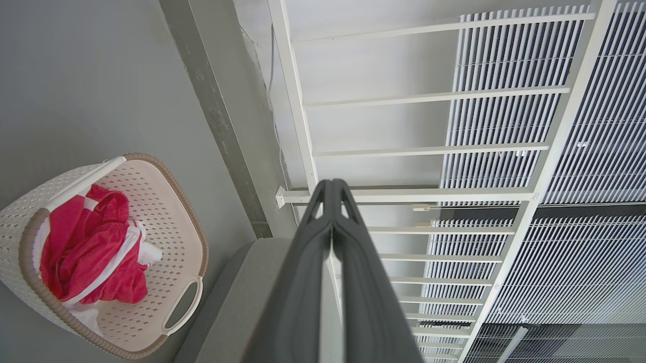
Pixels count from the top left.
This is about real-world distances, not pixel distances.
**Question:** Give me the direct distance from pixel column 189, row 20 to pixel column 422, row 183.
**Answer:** 36.8 inches

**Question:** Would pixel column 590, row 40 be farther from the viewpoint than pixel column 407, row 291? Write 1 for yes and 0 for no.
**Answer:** 0

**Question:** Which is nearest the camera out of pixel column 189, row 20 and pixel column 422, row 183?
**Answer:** Pixel column 189, row 20

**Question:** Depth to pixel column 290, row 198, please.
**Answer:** 40.6 inches

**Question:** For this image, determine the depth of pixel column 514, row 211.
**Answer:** 36.5 inches

